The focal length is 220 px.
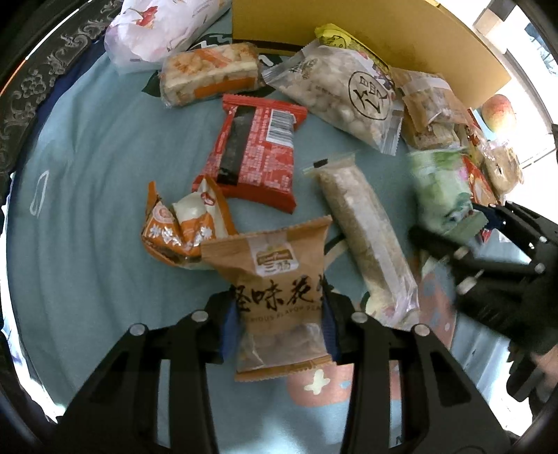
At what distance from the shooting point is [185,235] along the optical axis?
10.3cm

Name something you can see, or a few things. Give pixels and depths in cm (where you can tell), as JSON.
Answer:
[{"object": "orange packet", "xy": [181, 223], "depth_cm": 10.4}, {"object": "apple", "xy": [498, 111]}, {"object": "blurred green packet", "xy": [439, 188], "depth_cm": 11.1}, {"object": "light blue cloth", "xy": [87, 174]}, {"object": "yellow cardboard box", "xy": [366, 31]}, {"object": "brown peanut packet", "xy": [275, 279], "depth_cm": 8.9}]

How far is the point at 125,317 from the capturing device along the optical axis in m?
0.106

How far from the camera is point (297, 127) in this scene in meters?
0.151

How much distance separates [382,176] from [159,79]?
222 millimetres

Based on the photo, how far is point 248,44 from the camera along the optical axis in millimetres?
142

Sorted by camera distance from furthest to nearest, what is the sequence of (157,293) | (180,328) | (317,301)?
(157,293)
(317,301)
(180,328)

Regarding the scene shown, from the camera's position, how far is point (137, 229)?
4.78 inches

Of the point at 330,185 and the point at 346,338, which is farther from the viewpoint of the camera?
the point at 330,185

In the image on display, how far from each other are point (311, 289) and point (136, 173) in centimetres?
14.1

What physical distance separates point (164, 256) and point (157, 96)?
14.8 cm

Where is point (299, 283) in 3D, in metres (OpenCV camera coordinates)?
(0.009, 0.026, 0.090)

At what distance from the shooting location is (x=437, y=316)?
13.3 centimetres

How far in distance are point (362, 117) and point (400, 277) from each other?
4.48 inches

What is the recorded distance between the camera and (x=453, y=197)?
0.349 ft

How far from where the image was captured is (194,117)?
5.74 inches

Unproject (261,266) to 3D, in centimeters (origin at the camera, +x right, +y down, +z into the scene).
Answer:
(-0.8, 1.8, 9.1)
